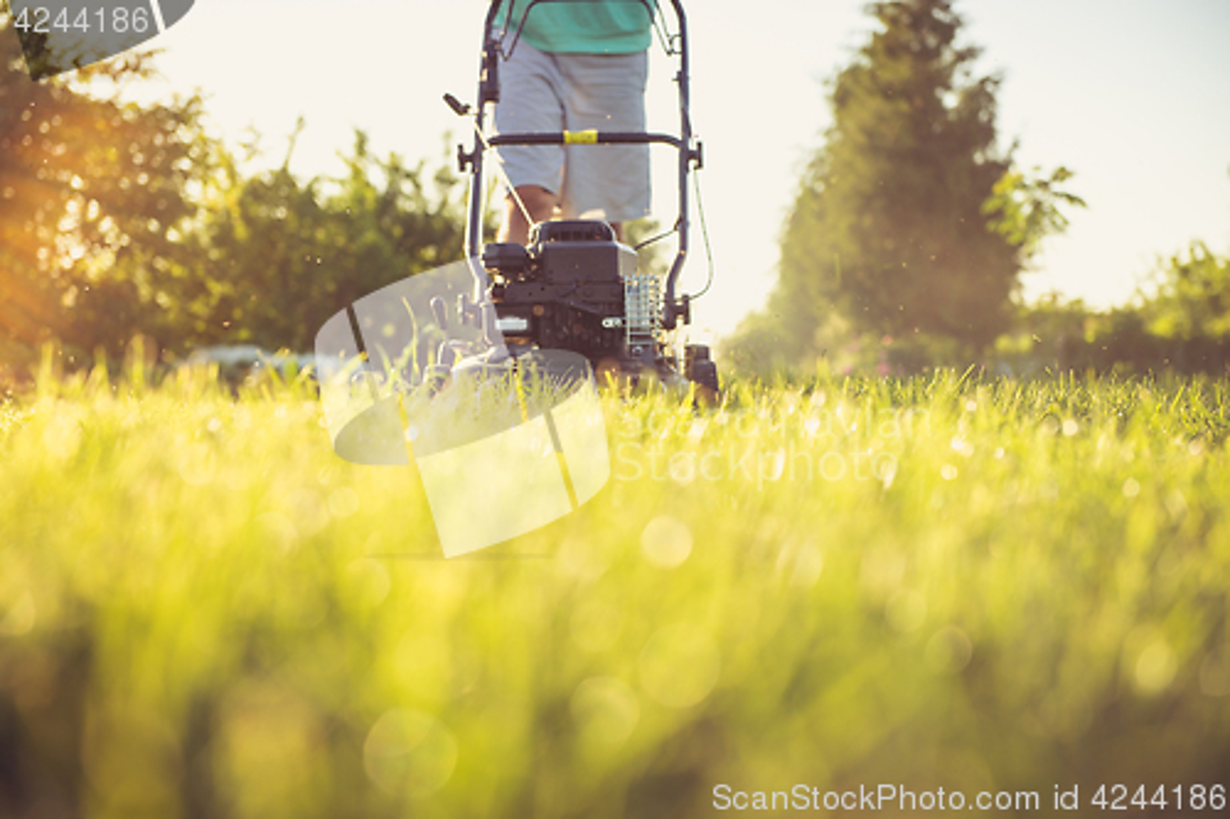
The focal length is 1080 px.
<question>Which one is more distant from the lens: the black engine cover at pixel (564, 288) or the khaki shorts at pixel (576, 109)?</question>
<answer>the khaki shorts</answer>
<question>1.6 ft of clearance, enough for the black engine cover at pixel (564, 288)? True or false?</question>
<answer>true</answer>
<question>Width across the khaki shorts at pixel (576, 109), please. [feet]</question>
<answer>around 1.2 ft</answer>
